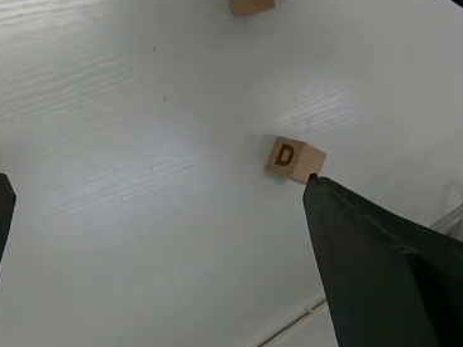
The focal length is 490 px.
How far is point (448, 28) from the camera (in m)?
0.518
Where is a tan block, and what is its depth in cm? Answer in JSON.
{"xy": [294, 159], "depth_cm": 38.3}
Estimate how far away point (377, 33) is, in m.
0.454
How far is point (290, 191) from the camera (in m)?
0.420
